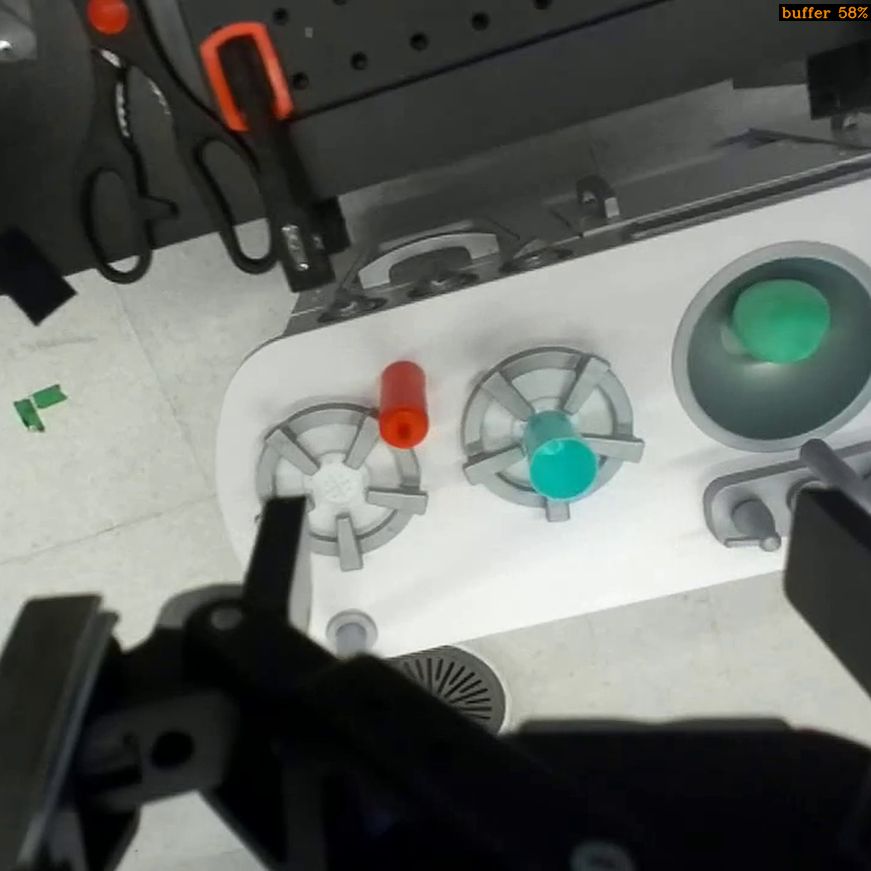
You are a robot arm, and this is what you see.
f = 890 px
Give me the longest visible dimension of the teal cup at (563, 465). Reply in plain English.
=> Around 0.075 m, longest side.
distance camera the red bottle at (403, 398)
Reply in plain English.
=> The red bottle at (403, 398) sits about 0.646 m away.
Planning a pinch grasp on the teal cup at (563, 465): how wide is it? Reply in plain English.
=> Around 0.046 m across.
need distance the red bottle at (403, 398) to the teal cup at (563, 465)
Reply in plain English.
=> 0.126 m
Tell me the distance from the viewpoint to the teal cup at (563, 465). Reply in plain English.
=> Around 0.647 m.
